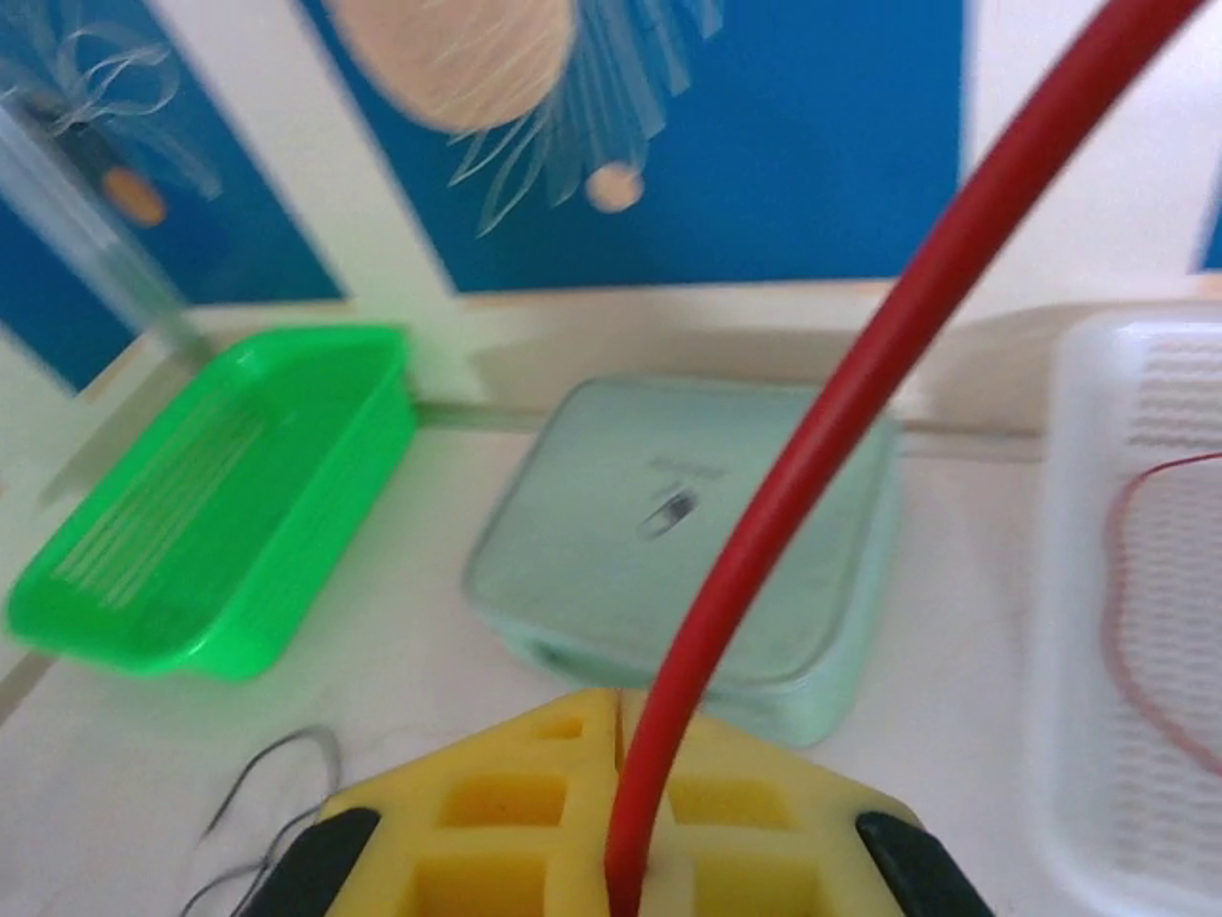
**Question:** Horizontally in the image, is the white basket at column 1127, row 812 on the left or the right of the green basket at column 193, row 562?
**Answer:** right

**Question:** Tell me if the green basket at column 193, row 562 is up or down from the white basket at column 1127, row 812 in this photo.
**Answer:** up

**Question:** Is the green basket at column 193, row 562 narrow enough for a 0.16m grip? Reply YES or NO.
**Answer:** NO

